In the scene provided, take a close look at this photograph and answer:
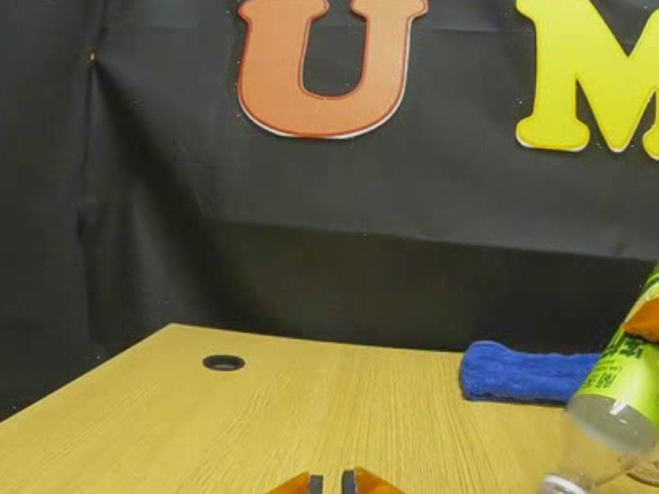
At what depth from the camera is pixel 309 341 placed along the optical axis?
0.782 meters

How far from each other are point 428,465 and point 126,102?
0.810 m

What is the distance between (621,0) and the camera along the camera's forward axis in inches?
26.47

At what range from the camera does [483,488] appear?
14.09 inches

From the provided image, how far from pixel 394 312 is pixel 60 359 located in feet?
1.951

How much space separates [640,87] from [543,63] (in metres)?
0.164

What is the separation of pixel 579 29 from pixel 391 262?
531 millimetres

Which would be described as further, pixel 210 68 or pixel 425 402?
pixel 210 68

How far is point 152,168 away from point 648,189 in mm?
814

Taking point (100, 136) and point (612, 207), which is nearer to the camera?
point (612, 207)

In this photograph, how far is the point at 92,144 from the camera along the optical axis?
2.803 ft

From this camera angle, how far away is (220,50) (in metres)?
0.843

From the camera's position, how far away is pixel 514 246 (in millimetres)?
723

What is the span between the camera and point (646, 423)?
7.24 inches

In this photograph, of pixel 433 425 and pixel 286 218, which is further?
pixel 286 218

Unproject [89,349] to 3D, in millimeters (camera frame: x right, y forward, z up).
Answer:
(-448, 873, -214)

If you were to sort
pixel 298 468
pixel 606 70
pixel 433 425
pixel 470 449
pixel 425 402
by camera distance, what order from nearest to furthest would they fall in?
pixel 298 468, pixel 470 449, pixel 433 425, pixel 425 402, pixel 606 70

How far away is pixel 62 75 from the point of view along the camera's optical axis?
0.787 meters

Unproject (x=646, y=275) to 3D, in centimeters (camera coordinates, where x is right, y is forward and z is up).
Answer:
(48.5, 68.2, -4.4)

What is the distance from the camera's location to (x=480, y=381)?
57.9 centimetres

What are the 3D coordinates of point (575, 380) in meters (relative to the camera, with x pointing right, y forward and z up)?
(0.307, 0.570, -0.185)

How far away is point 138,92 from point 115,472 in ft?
2.413

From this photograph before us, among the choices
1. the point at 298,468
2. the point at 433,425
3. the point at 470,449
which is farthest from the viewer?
the point at 433,425
